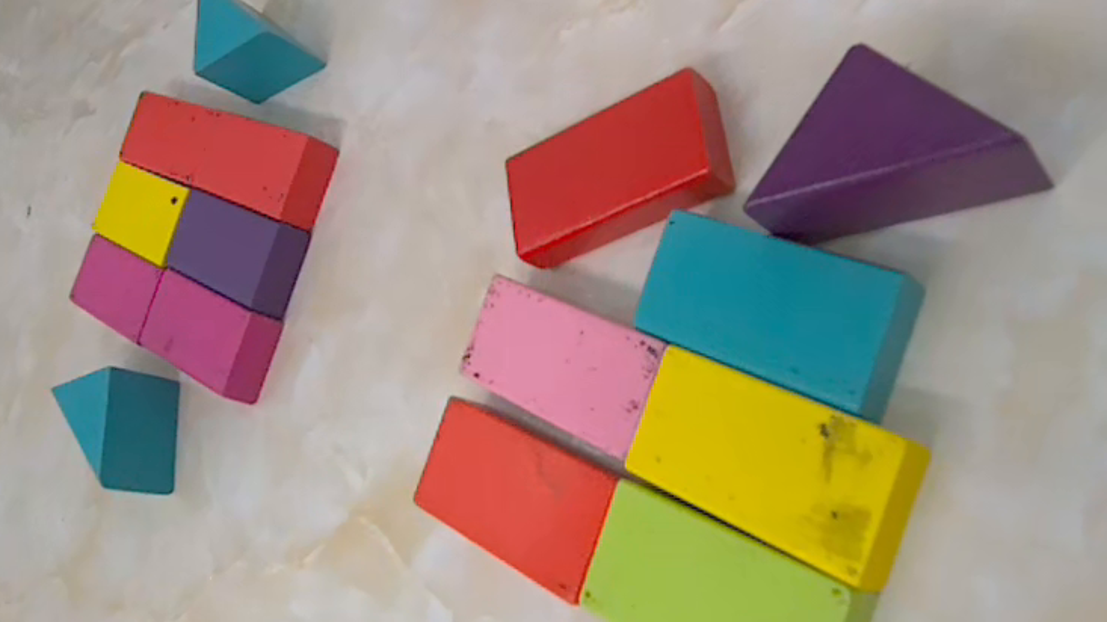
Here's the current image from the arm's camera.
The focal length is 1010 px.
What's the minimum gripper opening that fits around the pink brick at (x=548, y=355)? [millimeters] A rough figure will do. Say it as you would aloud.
Twenty-nine millimetres
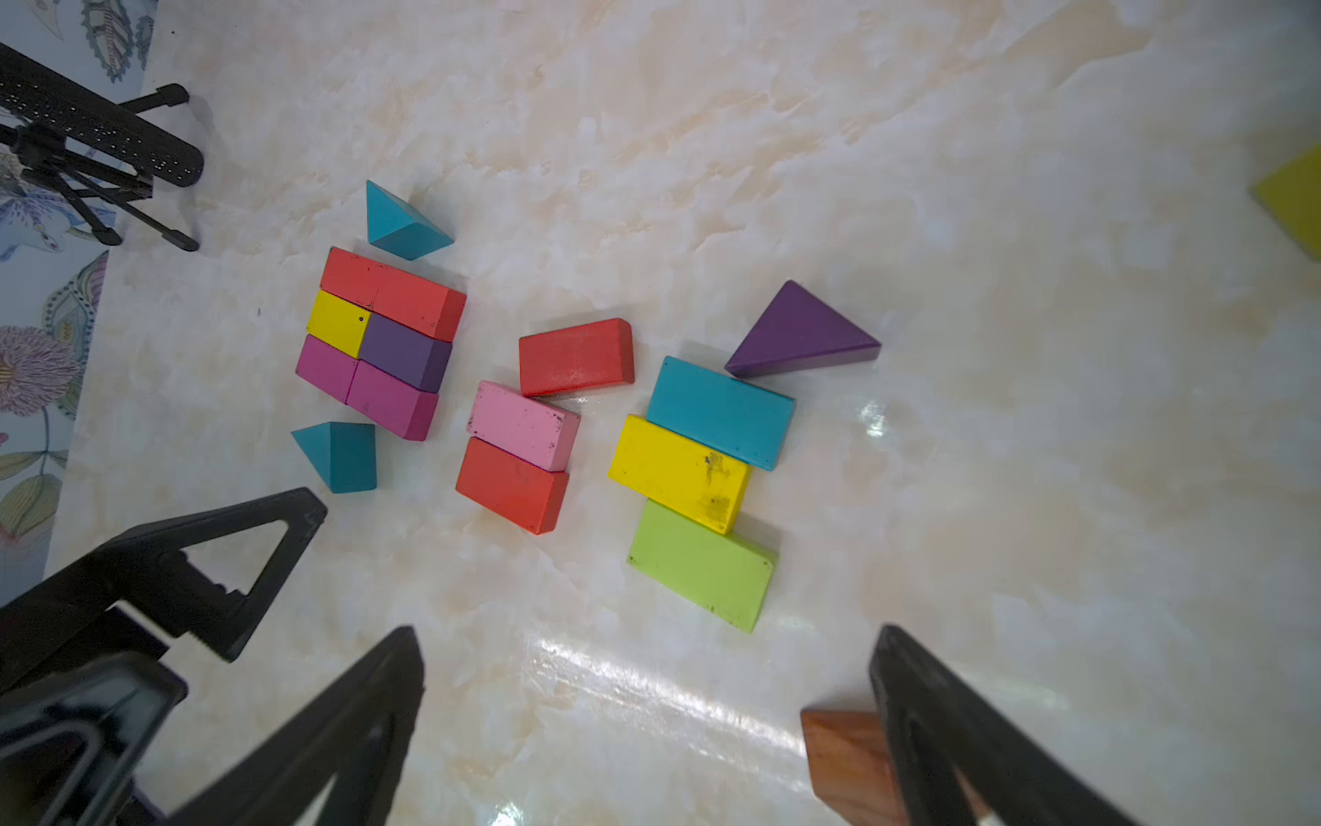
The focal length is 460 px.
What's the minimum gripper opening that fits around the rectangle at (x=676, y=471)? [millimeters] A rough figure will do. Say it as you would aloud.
Thirty millimetres
